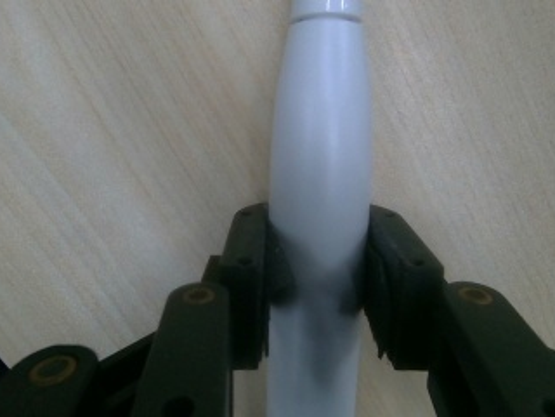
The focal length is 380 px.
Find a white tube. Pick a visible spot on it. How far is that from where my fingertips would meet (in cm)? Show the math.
Where the fingertips would meet: pixel (308, 237), depth: about 11.2 cm
White tube: pixel (321, 141), depth: about 8.1 cm
Ahead = object depth - fingertip depth = 8.1 - 11.2 = -3.1 cm
Right of the fingertips: about 0.0 cm
Down from the fingertips: about -2.3 cm
Distance = sqrt(ahead^2 + right^2 + down^2) = sqrt((-3.1)^2 + 0.0^2 + (-2.3)^2) = 3.9 cm
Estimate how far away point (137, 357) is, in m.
0.067
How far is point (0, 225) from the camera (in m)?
0.112
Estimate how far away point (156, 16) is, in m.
0.096
